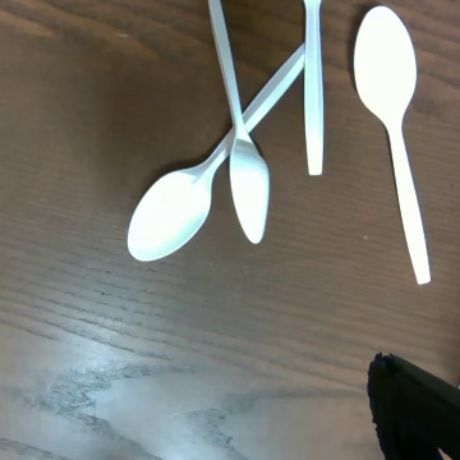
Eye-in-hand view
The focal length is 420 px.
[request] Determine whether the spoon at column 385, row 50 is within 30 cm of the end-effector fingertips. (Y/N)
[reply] Y
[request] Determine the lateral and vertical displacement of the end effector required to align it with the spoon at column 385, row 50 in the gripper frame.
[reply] 12.6 cm right; 6.1 cm up
